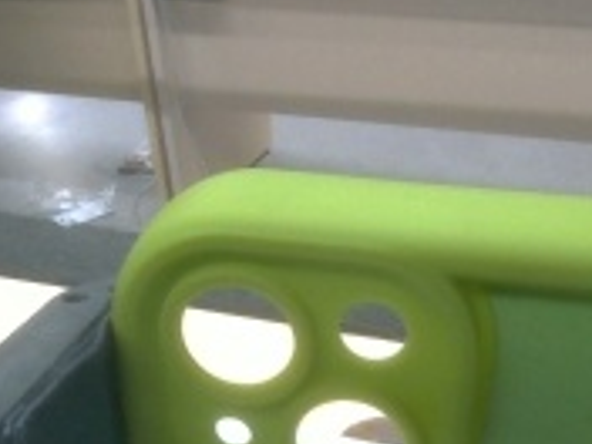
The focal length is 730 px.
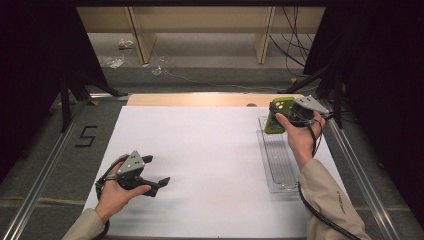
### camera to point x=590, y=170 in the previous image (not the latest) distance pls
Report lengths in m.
2.09 m

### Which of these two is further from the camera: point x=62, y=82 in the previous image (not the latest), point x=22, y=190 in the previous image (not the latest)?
Point x=22, y=190 in the previous image (not the latest)

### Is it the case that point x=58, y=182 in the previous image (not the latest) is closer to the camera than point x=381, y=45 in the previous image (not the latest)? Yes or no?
No

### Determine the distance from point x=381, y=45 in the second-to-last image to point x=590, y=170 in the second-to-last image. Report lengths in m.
0.93 m

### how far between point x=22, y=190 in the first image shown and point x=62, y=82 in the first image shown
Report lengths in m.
0.45 m

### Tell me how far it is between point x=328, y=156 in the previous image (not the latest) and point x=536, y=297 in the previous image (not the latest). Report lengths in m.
2.18 m

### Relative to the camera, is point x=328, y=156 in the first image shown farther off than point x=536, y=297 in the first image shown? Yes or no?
Yes

